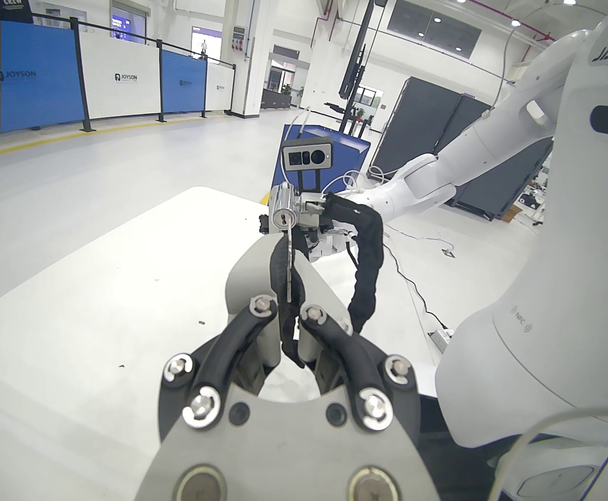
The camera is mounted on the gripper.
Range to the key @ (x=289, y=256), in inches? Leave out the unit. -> 5.0
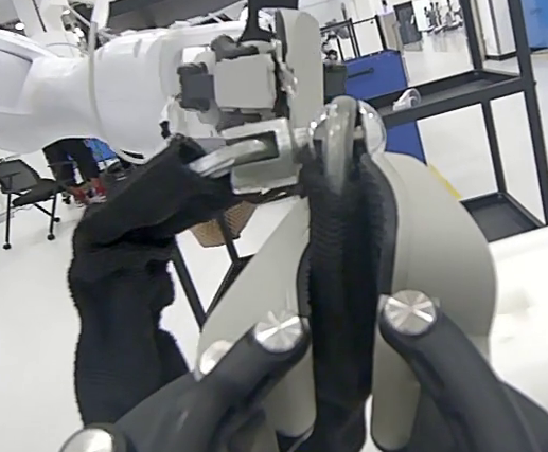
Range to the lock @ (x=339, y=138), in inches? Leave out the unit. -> 4.3
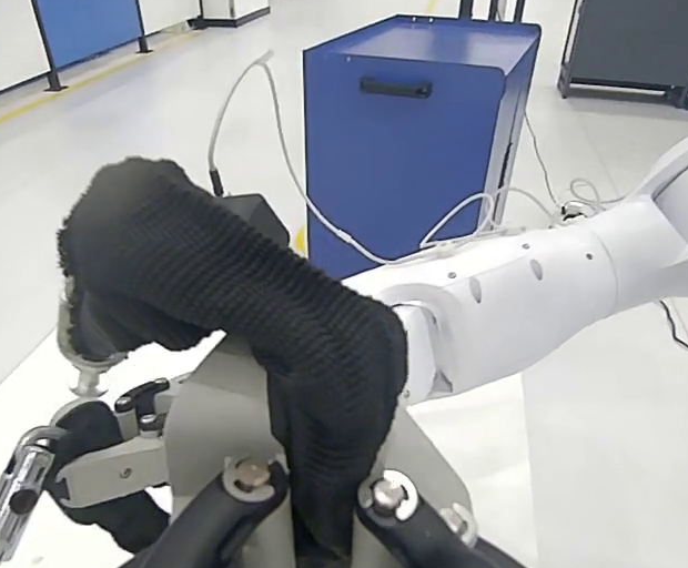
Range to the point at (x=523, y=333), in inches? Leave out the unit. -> 14.2
